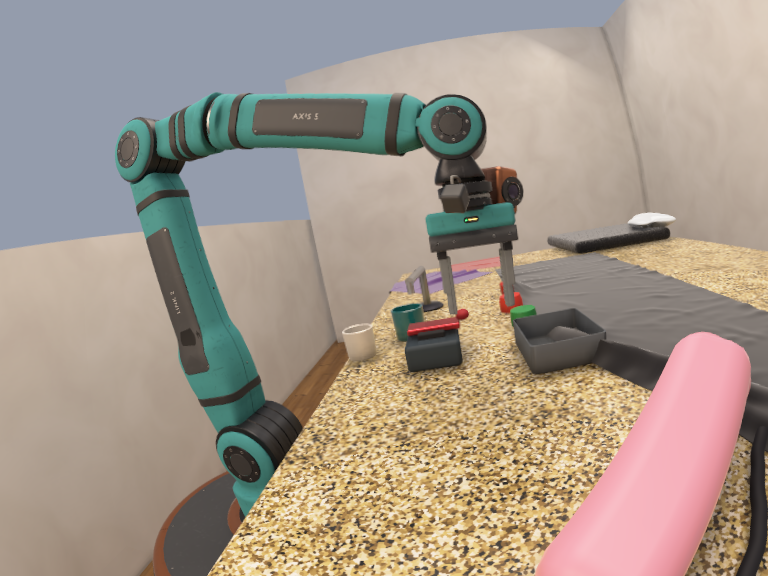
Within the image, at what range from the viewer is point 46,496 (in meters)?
0.695

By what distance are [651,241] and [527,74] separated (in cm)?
223.7

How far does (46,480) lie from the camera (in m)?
0.717

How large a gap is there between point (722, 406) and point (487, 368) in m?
0.437

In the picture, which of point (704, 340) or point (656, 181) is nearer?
point (704, 340)

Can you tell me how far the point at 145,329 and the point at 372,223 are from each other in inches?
91.21

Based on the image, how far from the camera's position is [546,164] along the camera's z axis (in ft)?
9.932

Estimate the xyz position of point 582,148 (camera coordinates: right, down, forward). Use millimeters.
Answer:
(1778, -1249, 2944)

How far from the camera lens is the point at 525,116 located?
2973mm

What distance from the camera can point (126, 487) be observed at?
1.025 metres

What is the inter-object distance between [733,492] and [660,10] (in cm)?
319.4

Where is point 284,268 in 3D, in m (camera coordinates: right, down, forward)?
(-0.753, -0.148, 2.820)

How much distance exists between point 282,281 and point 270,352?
0.596 metres

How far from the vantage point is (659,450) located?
0.616 ft

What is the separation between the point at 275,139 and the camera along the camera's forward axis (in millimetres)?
498

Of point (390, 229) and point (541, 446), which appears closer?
point (541, 446)

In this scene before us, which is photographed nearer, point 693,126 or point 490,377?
point 490,377

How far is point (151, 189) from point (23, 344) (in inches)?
30.67

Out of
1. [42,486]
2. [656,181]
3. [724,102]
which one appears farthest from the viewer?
[656,181]

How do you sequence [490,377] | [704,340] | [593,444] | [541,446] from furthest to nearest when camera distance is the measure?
[490,377], [541,446], [593,444], [704,340]

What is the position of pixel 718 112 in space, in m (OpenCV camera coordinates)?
(2.154, -1.130, 1.597)

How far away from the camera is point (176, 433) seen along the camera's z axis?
4.517ft

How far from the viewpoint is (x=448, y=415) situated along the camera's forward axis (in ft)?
1.628
